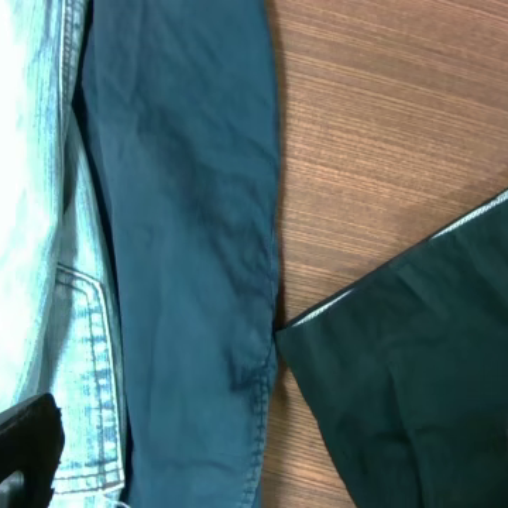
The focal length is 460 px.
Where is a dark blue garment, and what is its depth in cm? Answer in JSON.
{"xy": [178, 83], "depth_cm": 26.7}
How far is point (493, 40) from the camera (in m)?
0.323
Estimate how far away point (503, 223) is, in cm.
30.1
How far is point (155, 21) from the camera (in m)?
0.267
